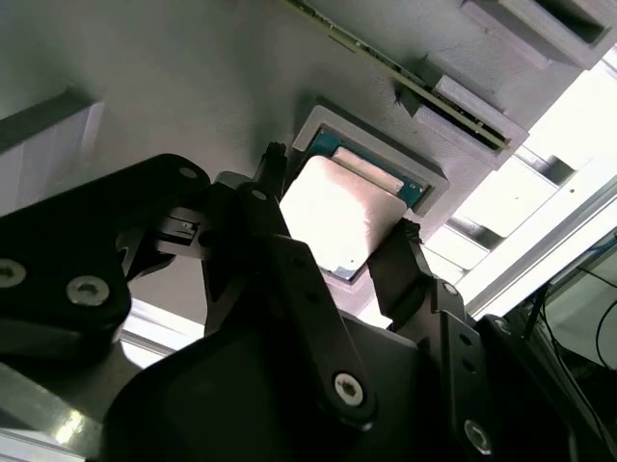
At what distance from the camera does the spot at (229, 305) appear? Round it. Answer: approximately 9 centimeters
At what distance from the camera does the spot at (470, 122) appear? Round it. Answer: approximately 11 centimeters
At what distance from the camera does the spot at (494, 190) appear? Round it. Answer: approximately 16 centimeters
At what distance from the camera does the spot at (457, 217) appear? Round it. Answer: approximately 17 centimeters
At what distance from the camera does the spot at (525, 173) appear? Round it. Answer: approximately 16 centimeters
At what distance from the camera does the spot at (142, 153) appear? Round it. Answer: approximately 15 centimeters
